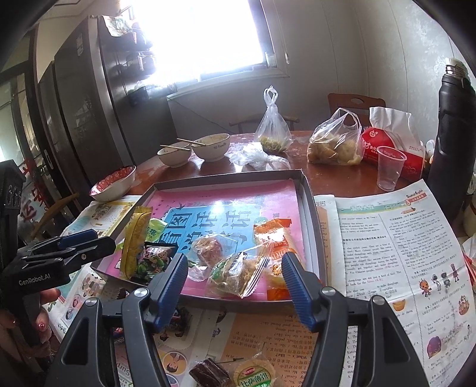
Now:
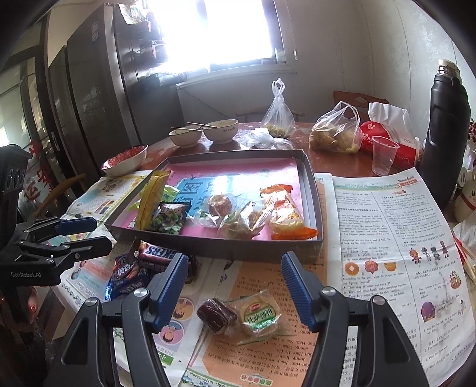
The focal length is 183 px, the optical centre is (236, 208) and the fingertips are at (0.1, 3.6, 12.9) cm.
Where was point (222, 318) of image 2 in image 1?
[215, 382]
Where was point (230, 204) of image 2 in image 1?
[220, 247]
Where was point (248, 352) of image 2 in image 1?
out of view
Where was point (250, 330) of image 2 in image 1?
out of view
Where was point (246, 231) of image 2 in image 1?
[236, 292]
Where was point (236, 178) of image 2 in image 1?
[228, 207]
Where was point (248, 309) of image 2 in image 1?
[241, 373]
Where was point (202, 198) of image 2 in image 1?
[191, 234]
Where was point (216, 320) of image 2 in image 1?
[208, 383]
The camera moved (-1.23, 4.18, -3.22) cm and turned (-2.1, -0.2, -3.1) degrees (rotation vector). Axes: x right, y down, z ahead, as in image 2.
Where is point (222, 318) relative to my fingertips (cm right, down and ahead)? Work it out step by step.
Same point in image 1: (215, 382)
Lens distortion: too large to triangulate
Depth by eye ≈ 13.1 cm
Right of the camera ≈ -1.1 cm
Down from the camera ≈ 9.1 cm
From the fingertips = (right, down, depth) - fingertips = (-1.1, 9.1, 13.1) - (0.1, 3.6, 12.9) = (-1.2, 5.5, 0.2) cm
Would closing now pinch that exact spot? no
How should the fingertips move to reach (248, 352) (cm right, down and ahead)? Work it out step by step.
Same point in image 1: out of view, so can't triangulate
Depth by eye ≈ 12.3 cm
Right of the camera ≈ 1.1 cm
Down from the camera ≈ 12.5 cm
From the fingertips = (right, down, depth) - fingertips = (1.1, 12.5, 12.3) - (0.1, 3.6, 12.9) = (1.0, 8.9, -0.6) cm
Would closing now pinch that exact spot? no
